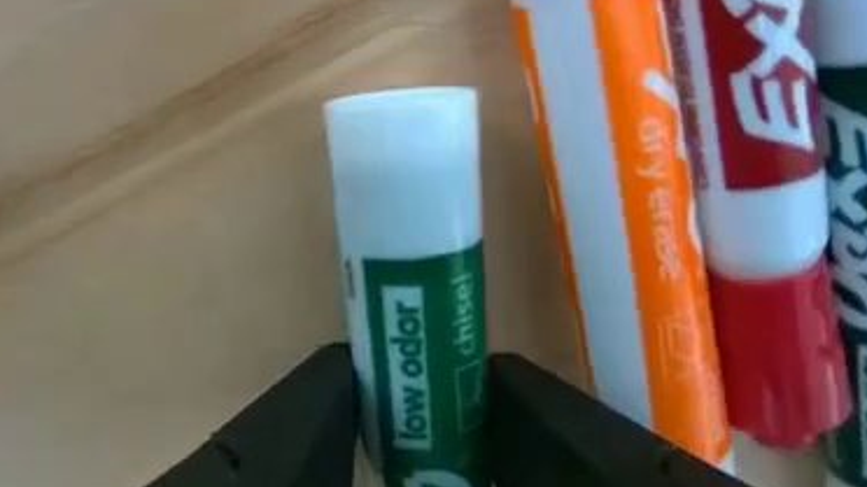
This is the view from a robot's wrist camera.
Q: If the orange marker @ (x=611, y=175) were knocked directly away from the green marker @ (x=418, y=385), would it slide toward the right or left edge of the picture?
A: right
Q: In a horizontally flipped copy of this image, which side of the orange marker @ (x=611, y=175) would the green marker @ (x=418, y=385) be on, right or left?
A: right
